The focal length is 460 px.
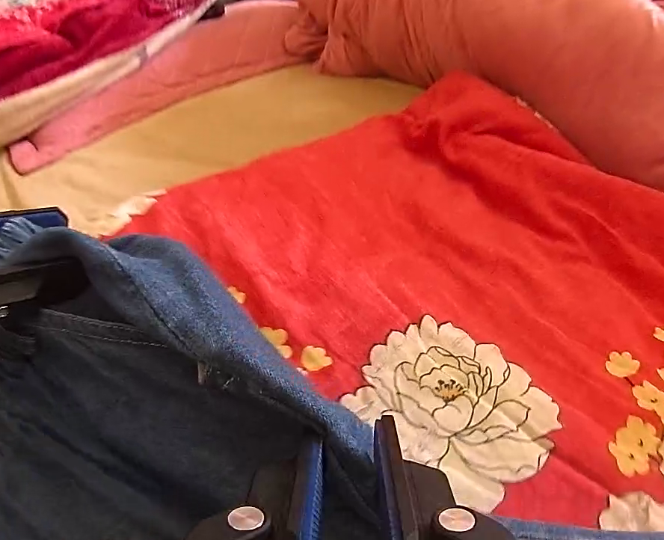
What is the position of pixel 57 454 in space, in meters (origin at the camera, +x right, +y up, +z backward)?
(-0.097, -0.061, -0.130)

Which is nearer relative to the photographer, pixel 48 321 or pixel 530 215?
pixel 48 321

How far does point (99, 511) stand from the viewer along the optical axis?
4.67 inches

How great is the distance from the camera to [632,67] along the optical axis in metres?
0.329

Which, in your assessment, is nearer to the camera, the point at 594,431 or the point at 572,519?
the point at 572,519

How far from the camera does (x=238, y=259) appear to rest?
29.4 cm

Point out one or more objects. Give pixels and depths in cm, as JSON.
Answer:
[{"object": "pants", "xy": [93, 424], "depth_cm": 13.2}]

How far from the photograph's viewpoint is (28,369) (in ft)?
0.486

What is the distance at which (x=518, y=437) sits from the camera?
206 millimetres

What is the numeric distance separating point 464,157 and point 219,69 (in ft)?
1.538

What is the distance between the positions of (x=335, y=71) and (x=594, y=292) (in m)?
0.533

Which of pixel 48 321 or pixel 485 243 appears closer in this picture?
pixel 48 321

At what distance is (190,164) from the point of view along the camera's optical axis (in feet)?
1.510

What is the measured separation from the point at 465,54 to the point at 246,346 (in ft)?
1.613

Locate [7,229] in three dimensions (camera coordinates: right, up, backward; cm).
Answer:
(-13.9, 2.1, -16.1)

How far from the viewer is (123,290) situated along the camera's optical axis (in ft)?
0.433

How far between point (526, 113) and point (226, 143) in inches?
12.66

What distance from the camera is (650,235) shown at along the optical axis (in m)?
0.306
